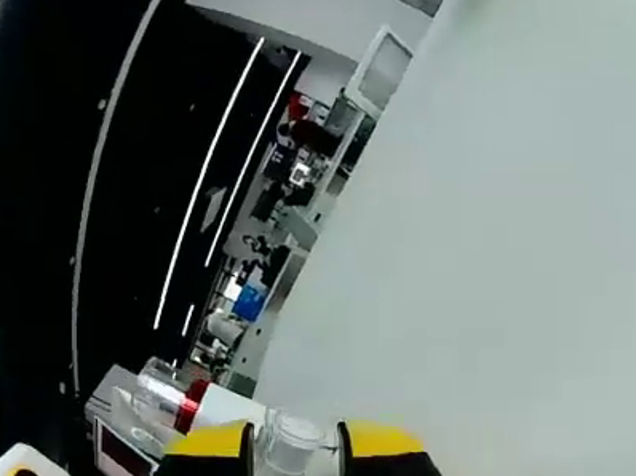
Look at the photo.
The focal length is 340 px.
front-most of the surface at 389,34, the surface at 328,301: the surface at 328,301
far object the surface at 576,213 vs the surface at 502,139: the surface at 502,139
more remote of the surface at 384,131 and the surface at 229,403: the surface at 384,131
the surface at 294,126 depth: 4019 mm
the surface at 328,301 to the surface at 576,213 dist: 472 mm
